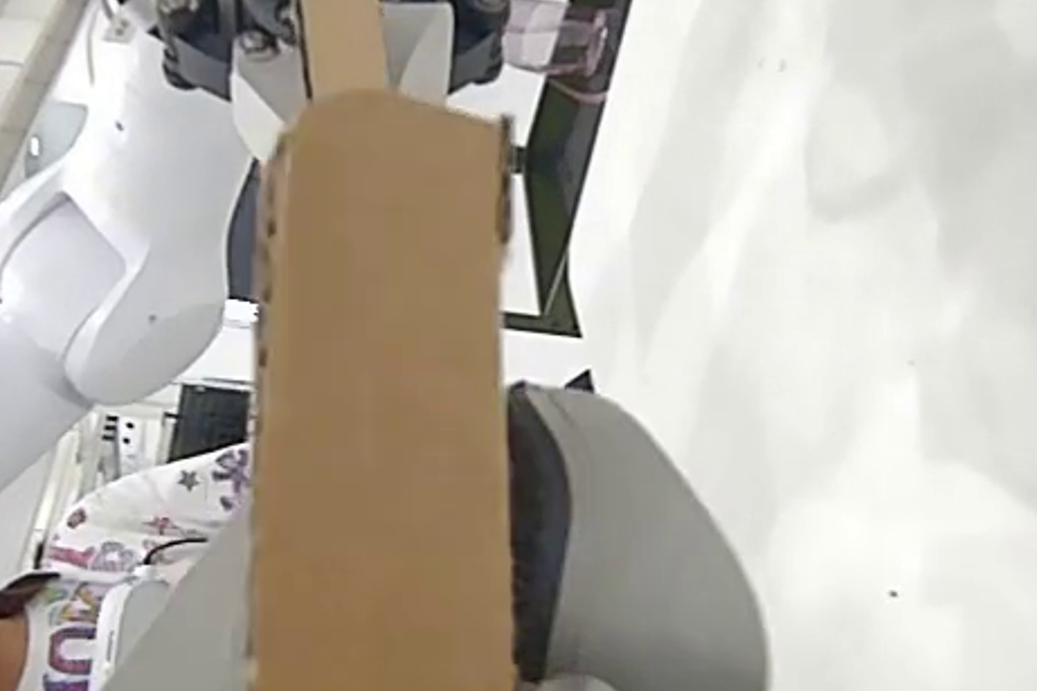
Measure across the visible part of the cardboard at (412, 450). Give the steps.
Real size ≈ 2.1 cm
Endpoints: (255, 453), (504, 449)
Apparent size = √((504 - 255)² + (453 - 449)²) = 249 px
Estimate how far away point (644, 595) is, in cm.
10.0
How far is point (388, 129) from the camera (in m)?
0.096
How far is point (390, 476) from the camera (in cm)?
8.7
